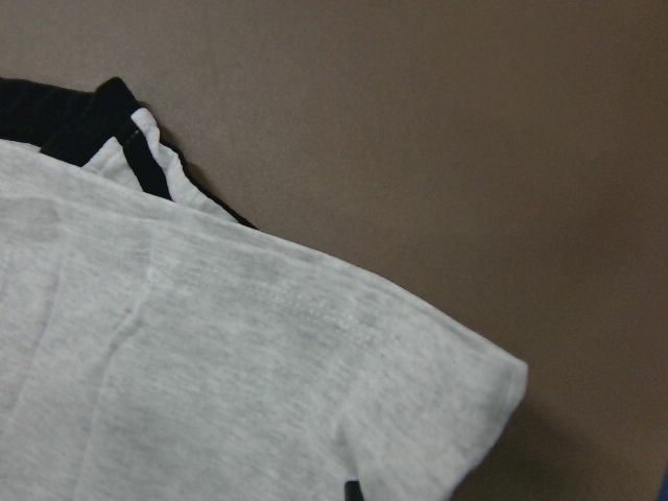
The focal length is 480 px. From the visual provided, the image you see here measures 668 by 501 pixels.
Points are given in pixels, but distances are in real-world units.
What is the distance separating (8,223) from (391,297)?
166 mm

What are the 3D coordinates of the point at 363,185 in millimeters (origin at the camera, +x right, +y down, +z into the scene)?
(11, -25, 188)

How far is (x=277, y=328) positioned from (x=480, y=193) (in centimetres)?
9.0

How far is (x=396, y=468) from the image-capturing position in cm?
15.0

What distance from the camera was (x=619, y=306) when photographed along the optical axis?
165mm

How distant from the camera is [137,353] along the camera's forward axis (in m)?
0.18

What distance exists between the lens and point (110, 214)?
0.20 m

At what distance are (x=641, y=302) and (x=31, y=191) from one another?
0.24 meters

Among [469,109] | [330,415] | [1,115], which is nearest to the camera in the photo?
[330,415]

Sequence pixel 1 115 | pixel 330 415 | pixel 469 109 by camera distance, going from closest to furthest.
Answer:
pixel 330 415
pixel 469 109
pixel 1 115

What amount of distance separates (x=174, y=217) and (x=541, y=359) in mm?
144

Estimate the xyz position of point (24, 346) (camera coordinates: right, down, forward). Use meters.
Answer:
(-0.126, 0.039, 0.195)

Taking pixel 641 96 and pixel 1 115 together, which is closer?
pixel 641 96

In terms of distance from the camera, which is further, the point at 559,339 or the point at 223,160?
the point at 223,160

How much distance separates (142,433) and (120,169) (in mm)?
106

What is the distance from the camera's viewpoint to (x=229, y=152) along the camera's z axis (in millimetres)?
201

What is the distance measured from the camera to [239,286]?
0.590 ft

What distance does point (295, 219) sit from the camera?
0.624 feet

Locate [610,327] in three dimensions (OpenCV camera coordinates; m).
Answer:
(0.093, 0.027, 0.164)

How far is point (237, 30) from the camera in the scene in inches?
8.28

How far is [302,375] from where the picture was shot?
0.565 feet

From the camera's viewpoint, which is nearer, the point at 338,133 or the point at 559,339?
the point at 559,339

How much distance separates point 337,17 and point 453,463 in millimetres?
177
